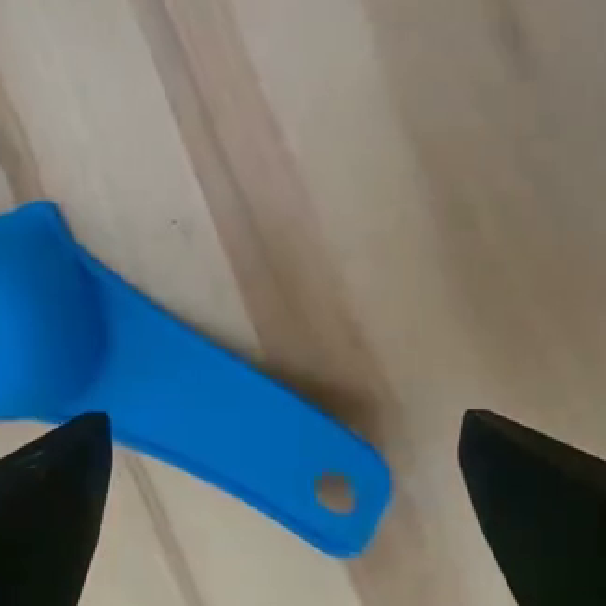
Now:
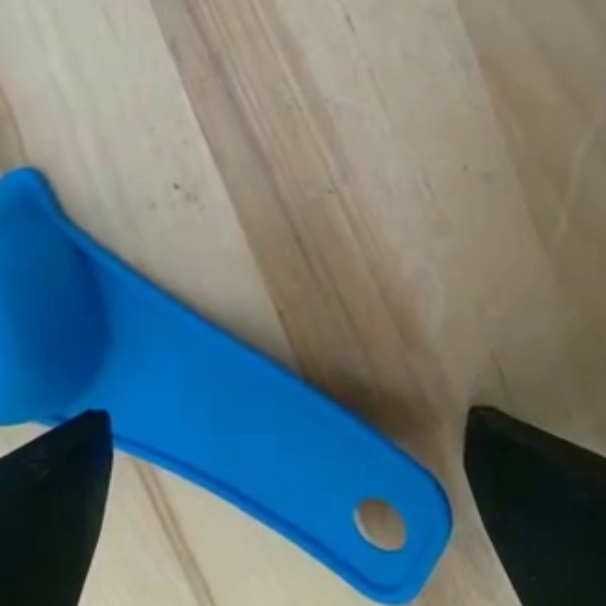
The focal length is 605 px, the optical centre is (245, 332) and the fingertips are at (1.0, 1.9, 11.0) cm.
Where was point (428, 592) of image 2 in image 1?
[371, 546]
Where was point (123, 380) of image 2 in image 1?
[120, 381]
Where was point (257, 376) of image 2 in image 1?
[234, 377]
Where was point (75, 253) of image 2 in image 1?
[83, 273]
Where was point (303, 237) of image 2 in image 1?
[275, 263]
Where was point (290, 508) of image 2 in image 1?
[259, 480]
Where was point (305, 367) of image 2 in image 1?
[273, 366]
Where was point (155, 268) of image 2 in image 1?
[151, 287]
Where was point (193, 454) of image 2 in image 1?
[179, 438]
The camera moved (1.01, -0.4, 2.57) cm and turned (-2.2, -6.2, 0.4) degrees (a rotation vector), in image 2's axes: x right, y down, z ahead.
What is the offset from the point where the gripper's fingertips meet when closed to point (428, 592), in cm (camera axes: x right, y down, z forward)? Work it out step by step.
Same point in image 1: (371, 546)
Lens distortion: small
Corrected for the turn = (371, 546) rotated by (2.2, 6.2, -0.4) degrees = (441, 525)
Parallax in y = 525 − 592 = -67 px
Pixels from centre = 525 − 332 = 193 px
Depth = (focal length × move down − pixels from centre × move ahead) ÷ parallax = (605 × (-0.4) − 193 × 2.57) ÷ (-67) = (-242 − 496.01) ÷ (-67) = -738.01 ÷ (-67) = 11.0 cm
Right of the camera = (x − centre x) × depth ÷ focal length = (428 − 245) × 11.0 ÷ 605 = 3.3 cm
Down from the camera = (y − centre y) × depth ÷ focal length = (592 − 332) × 11.0 ÷ 605 = 4.7 cm
From the fingertips = (right, down, depth) − fingertips = (3.3, 4.7, 11.0) − (1.0, 1.9, 11.0) = (2.3, 2.8, 0.0) cm
Would the fingertips close on that exact spot? no
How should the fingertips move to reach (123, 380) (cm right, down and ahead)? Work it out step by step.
Same point in image 1: (120, 381)
Lens distortion: small
Corrected for the turn = (120, 381) rotated by (2.2, 6.2, -0.4) degrees = (188, 358)
Parallax in x = 188 − 123 = 65 px
Pixels from centre = 188 − 245 = -57 px
Depth = (focal length × move right − pixels from centre × move ahead) ÷ parallax = (605 × 1.01 − (-57) × 2.57) ÷ 65 = (611.05 − (-146.49)) ÷ 65 = 757.54 ÷ 65 = 11.7 cm
Right of the camera = (x − centre x) × depth ÷ focal length = (123 − 245) × 11.7 ÷ 605 = -2.4 cm
Down from the camera = (y − centre y) × depth ÷ focal length = (380 − 332) × 11.7 ÷ 605 = 0.9 cm
From the fingertips = (right, down, depth) − fingertips = (-2.4, 0.9, 11.7) − (1.0, 1.9, 11.0) = (-3.4, -1.0, 0.7) cm
Would the fingertips close on that exact spot? maybe
